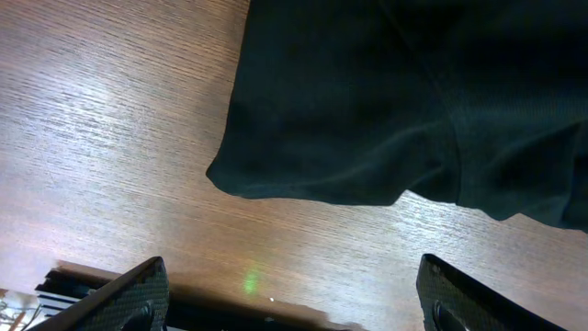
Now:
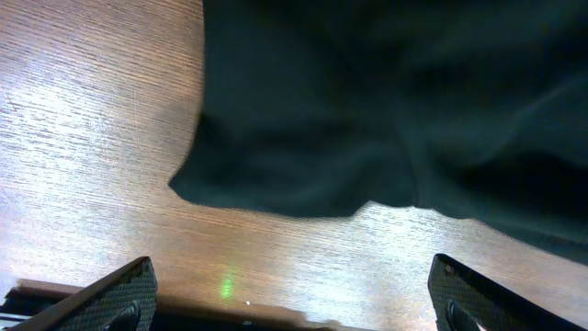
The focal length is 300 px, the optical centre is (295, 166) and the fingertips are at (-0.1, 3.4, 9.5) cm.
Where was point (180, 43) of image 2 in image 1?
[226, 38]
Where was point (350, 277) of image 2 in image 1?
[377, 280]
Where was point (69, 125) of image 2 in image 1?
[114, 116]
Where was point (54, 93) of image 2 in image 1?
[103, 84]
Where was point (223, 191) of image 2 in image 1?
[257, 179]
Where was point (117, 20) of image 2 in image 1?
[167, 15]
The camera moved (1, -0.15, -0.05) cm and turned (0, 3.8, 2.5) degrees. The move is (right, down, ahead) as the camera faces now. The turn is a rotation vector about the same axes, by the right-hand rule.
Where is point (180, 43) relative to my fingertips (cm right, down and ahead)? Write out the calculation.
In image 1: (226, 38)
Lens distortion: small
Without the rotation = (226, 38) rotated by (0, -3.8, -2.5) degrees = (199, 39)
Shift in x = 199 − 180 = 19 px
Pixels from centre = 199 − 295 = -96 px
Depth = (focal length × move right − pixels from centre × move ahead) / shift = (300 × 1 − (-96) × (-0.05)) / 19 = (300 − 4.8) / 19 = 295.2 / 19 = 15.5 cm
Right of the camera = (x − centre x) × depth / focal length = (180 − 295) × 15.5 / 300 = -5.9 cm
Down from the camera = (y − centre y) × depth / focal length = (43 − 166) × 15.5 / 300 = -6.4 cm
Offset = (right, down, depth) − fingertips = (-5.9, -6.4, 15.5) − (-0.1, 3.4, 9.5) = (-5.8, -9.8, 6.0) cm
Would closing now pinch that exact spot? no
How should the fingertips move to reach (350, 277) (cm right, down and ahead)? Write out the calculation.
In image 1: (377, 280)
Lens distortion: small
Without the rotation = (377, 280) rotated by (0, -3.8, -2.5) degrees = (361, 275)
Shift in x = 361 − 350 = 11 px
Pixels from centre = 361 − 295 = 66 px
Depth = (focal length × move right − pixels from centre × move ahead) / shift = (300 × 1 − 66 × (-0.05)) / 11 = (300 − (-3.3)) / 11 = 303.3 / 11 = 27.6 cm
Right of the camera = (x − centre x) × depth / focal length = (350 − 295) × 27.6 / 300 = 5.1 cm
Down from the camera = (y − centre y) × depth / focal length = (277 − 166) × 27.6 / 300 = 10.2 cm
Offset = (right, down, depth) − fingertips = (5.1, 10.2, 27.6) − (-0.1, 3.4, 9.5) = (5.2, 6.8, 18.1) cm
Would closing now pinch that exact spot? no
